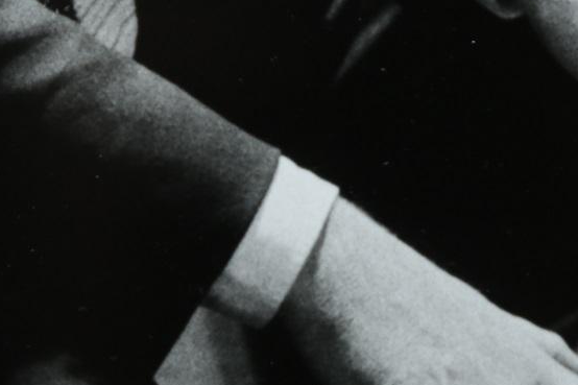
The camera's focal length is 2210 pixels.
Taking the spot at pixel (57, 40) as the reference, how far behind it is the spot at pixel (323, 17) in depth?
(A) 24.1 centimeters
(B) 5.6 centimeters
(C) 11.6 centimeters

(A)

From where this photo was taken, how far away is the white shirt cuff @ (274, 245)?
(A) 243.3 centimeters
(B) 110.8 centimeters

(B)

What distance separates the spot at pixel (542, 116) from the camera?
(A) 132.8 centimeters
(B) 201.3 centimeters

(A)

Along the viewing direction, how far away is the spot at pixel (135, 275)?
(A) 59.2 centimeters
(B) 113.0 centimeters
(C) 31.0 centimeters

(B)

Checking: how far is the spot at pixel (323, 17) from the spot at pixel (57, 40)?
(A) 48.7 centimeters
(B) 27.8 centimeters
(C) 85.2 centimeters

(B)

